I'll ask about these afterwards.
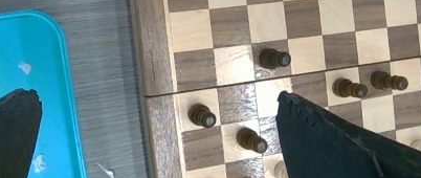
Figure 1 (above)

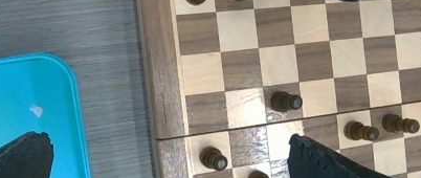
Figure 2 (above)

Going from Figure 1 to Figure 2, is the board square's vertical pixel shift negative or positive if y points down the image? positive
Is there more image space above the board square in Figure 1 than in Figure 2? no
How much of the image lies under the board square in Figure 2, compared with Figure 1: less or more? less
